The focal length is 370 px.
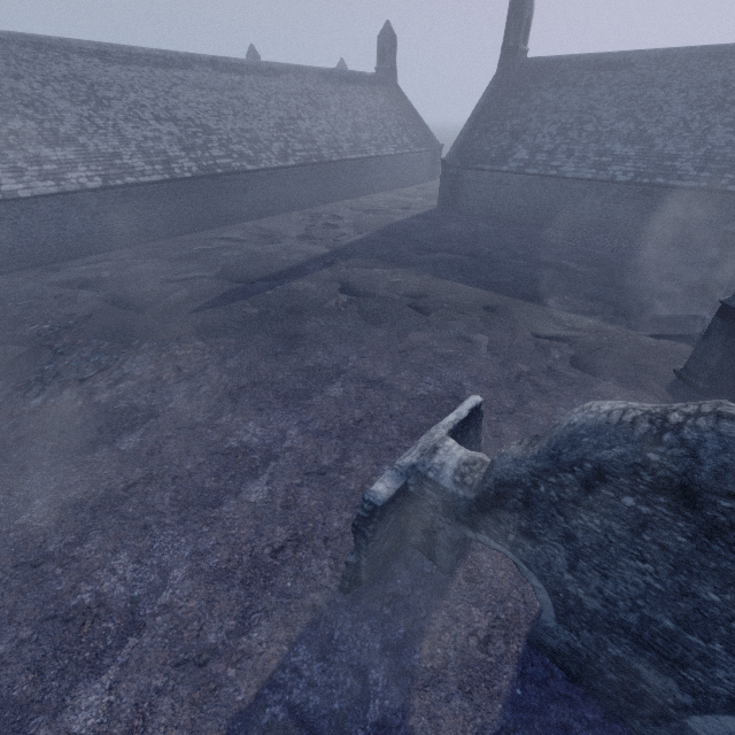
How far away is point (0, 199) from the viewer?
1544cm

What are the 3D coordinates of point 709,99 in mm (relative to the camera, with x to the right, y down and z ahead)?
(18390, -14434, 19781)

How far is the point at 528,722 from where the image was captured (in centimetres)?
435

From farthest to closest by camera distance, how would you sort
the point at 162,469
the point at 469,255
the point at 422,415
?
the point at 469,255 > the point at 422,415 > the point at 162,469

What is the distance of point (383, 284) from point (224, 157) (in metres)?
15.2

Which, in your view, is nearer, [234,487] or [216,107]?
[234,487]

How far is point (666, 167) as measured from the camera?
19625 mm

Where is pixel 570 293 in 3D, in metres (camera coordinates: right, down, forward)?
(8.14, -2.98, 14.77)

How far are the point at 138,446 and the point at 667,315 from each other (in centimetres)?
1697

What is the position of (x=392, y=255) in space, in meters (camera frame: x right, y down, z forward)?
(1.25, -5.66, 18.56)

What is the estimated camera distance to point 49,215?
17.0 meters

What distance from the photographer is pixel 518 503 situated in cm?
410

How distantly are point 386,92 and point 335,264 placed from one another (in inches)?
1166

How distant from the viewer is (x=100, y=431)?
27.1ft

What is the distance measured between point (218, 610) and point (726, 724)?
229 inches

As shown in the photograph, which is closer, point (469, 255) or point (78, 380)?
point (78, 380)

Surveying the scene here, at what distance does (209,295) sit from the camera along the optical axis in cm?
1440

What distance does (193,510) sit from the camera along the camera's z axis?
262 inches

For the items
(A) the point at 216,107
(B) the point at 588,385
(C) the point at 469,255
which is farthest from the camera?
(A) the point at 216,107

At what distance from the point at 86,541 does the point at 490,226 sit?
24.4 metres

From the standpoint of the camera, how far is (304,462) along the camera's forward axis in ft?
24.8

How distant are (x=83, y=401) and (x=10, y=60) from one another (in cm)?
2068

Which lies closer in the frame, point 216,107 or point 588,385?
point 588,385
